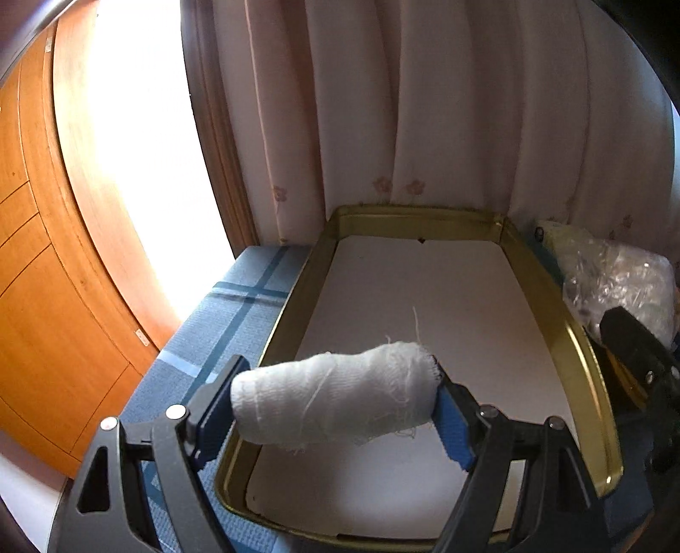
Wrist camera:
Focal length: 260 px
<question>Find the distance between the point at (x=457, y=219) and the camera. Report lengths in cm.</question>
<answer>Estimated at 25.4cm.</answer>
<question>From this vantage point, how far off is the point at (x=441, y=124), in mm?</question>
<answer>It's about 183mm away.</answer>
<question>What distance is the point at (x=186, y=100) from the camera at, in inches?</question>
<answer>I'd estimate 9.7in.</answer>
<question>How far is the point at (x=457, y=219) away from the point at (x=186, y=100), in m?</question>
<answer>About 0.390m.</answer>
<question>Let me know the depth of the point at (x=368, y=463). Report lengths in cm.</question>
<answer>I'd say 11.7cm.</answer>
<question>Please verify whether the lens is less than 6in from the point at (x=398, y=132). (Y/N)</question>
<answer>N</answer>
